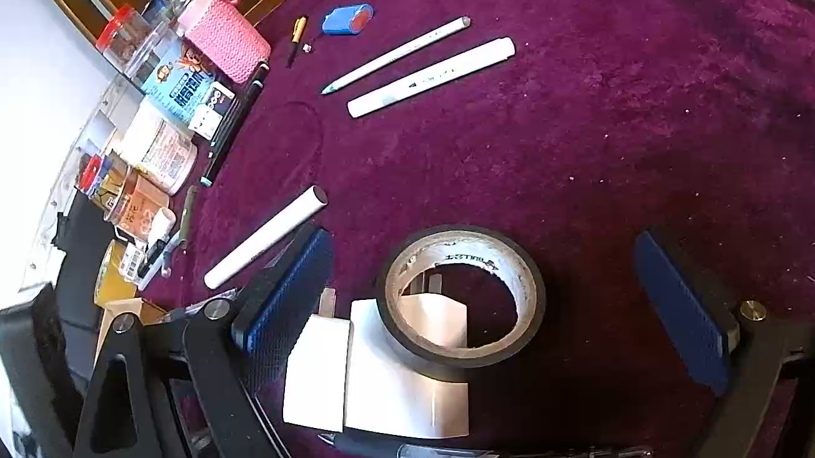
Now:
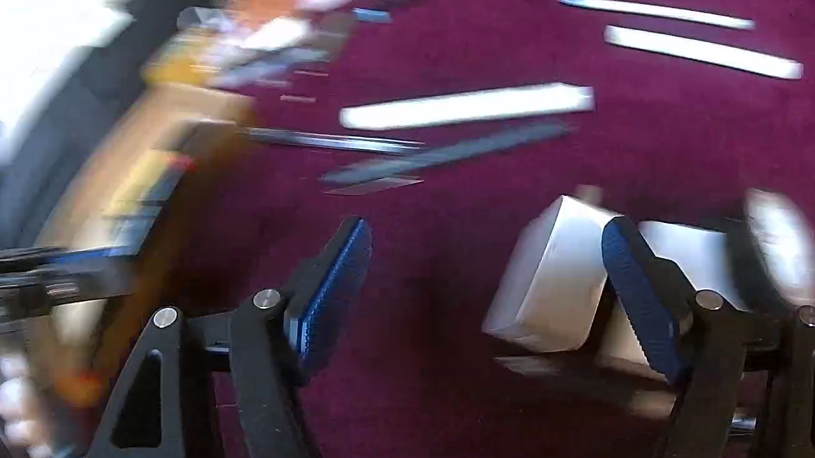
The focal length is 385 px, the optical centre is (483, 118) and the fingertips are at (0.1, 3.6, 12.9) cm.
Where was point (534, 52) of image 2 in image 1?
[305, 159]
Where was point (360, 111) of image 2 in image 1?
[206, 276]
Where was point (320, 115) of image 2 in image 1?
[194, 287]
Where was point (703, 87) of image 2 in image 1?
[427, 120]
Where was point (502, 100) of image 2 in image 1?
[276, 224]
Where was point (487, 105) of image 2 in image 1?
[268, 234]
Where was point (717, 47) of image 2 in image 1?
[439, 66]
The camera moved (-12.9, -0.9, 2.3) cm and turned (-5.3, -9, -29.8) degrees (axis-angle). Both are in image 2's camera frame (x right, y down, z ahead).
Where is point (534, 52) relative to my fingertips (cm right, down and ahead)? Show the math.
Match in image 1: (305, 159)
Lens distortion: too large to triangulate
Estimated depth ≈ 27.3 cm
Right of the camera = (x - centre x) × depth / focal length = (534 - 483) × 27.3 / 385 = 3.6 cm
Down from the camera = (y - centre y) × depth / focal length = (52 - 118) × 27.3 / 385 = -4.7 cm
Offset = (right, down, depth) - fingertips = (3.6, -4.7, 27.3) - (0.1, 3.6, 12.9) = (3.5, -8.3, 14.4) cm
Between the fingers? no
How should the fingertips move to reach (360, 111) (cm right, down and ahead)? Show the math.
Match in image 1: (206, 276)
Lens distortion: too large to triangulate
Estimated depth ≈ 24.9 cm
Right of the camera ≈ -8.2 cm
Down from the camera ≈ -0.5 cm
Offset = (right, down, depth) - fingertips = (-8.2, -0.5, 24.9) - (0.1, 3.6, 12.9) = (-8.3, -4.1, 12.0) cm
Between the fingers? no
